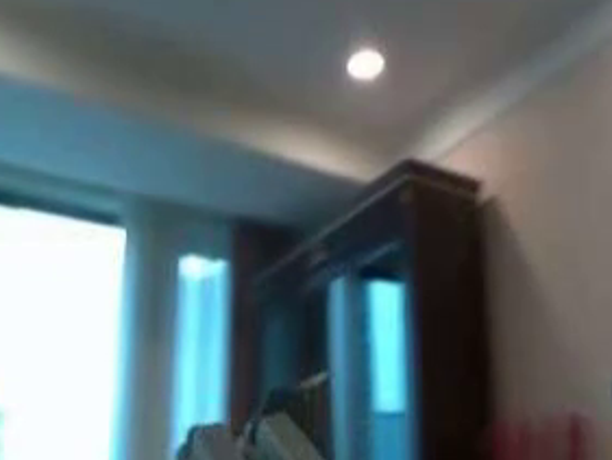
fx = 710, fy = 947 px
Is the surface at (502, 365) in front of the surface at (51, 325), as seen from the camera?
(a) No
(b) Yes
(b) Yes
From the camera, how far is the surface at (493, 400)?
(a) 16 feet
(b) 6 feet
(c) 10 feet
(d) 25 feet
(c) 10 feet
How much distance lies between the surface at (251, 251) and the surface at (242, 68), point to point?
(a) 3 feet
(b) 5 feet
(b) 5 feet
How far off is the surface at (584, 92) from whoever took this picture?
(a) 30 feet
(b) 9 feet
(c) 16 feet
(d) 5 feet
(b) 9 feet
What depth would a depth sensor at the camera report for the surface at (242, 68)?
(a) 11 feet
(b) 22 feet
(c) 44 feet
(a) 11 feet
